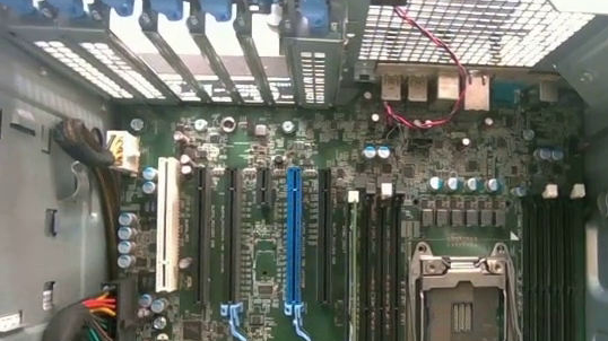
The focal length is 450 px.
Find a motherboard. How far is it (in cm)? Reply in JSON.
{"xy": [319, 255], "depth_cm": 29.6}
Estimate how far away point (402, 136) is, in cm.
31.0
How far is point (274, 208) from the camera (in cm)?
30.2
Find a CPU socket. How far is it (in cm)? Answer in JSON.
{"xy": [462, 325], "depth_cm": 30.7}
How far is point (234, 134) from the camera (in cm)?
30.2
